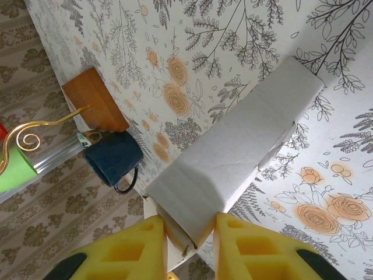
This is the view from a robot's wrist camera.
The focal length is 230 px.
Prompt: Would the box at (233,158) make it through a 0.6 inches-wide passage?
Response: No.

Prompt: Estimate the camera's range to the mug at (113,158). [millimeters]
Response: The distance between the lens and the mug at (113,158) is 421 millimeters.

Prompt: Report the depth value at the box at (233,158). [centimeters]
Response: The box at (233,158) sits 10.2 centimeters from the camera.

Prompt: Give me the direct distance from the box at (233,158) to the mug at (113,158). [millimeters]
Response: Between the box at (233,158) and the mug at (113,158), the distance is 357 millimeters.

